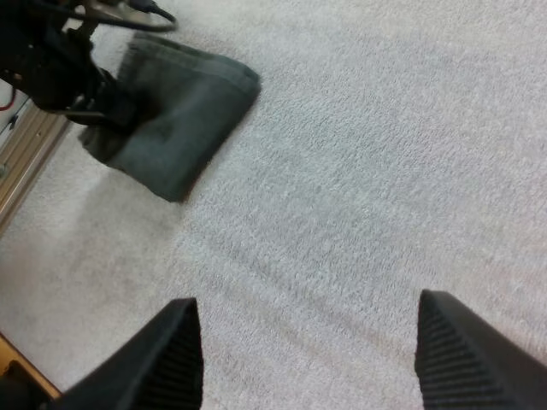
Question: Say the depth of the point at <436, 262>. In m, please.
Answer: Around 0.375 m

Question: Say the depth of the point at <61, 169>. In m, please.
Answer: Around 0.613 m

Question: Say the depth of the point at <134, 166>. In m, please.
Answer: Around 0.528 m

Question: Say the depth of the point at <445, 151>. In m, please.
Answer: Around 0.410 m

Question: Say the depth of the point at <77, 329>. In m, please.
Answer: Around 0.501 m

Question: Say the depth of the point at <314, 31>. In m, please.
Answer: Around 0.534 m

